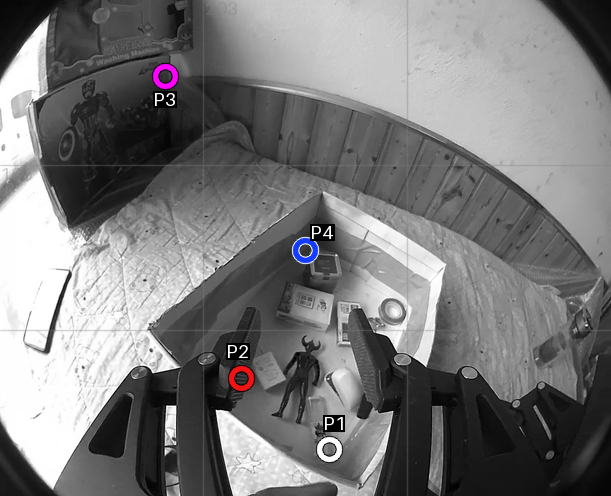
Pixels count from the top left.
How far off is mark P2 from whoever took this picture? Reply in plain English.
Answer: 7.6 centimetres, roughly.
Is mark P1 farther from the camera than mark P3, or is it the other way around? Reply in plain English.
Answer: My answer is mark P3.
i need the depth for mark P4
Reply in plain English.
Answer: Around 42.5 centimetres.
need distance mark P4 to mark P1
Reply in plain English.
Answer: Around 32.4 centimetres, point to point.
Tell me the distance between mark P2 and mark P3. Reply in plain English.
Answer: Straight line: 77.3 centimetres.
